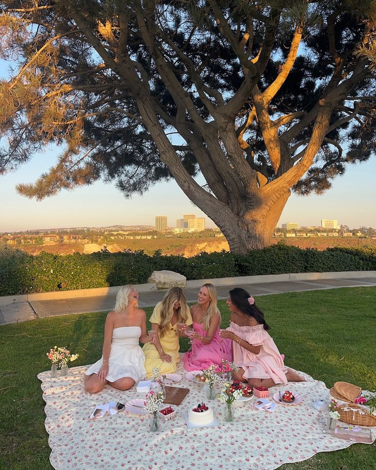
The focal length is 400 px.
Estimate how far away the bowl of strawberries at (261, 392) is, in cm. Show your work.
Edges: (252, 391), (269, 393)
Real size ≈ 15.2 cm
Size in pixels = √((269 − 252)² + (393 − 391)²) = 17 px
Depth = focal length × real size / size in pixels = 400 × 15.2 / 17 = 357.6 cm
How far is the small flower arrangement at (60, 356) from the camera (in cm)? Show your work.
Edges: (46, 355), (78, 355)
Real size ≈ 33.4 cm
Size in pixels = 78 − 46 = 32 px
Depth = focal length × real size / size in pixels = 400 × 33.4 / 32 = 417.5 cm
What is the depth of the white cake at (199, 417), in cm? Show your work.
Edges: (187, 417), (213, 417)
Real size ≈ 19.8 cm
Size in pixels = 213 − 187 = 26 px
Depth = focal length × real size / size in pixels = 400 × 19.8 / 26 = 304.6 cm
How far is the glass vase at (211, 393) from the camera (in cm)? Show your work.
Edges: (211, 385), (211, 400)
Real size ≈ 13.4 cm
Size in pixels = 400 − 385 = 15 px
Depth = focal length × real size / size in pixels = 400 × 13.4 / 15 = 357.3 cm
